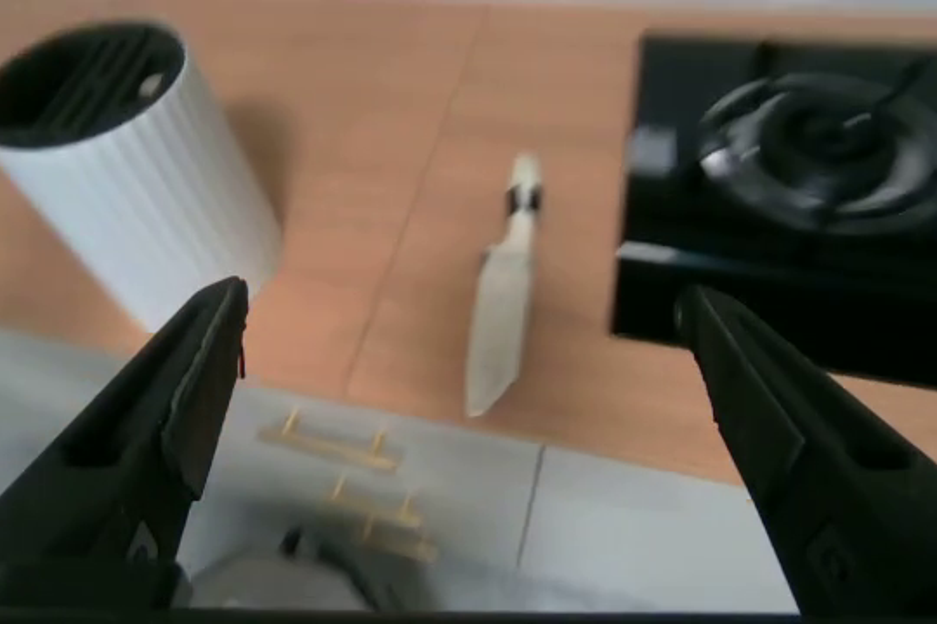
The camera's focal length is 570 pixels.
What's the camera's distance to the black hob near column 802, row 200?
I'd say 47.5 centimeters.

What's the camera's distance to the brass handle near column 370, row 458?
I'd say 58.6 centimeters.

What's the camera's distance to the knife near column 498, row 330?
I'd say 43.7 centimeters.

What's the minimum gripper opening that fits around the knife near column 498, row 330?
Around 4.2 centimeters across.

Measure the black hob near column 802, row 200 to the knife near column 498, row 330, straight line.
Around 28.9 centimeters.

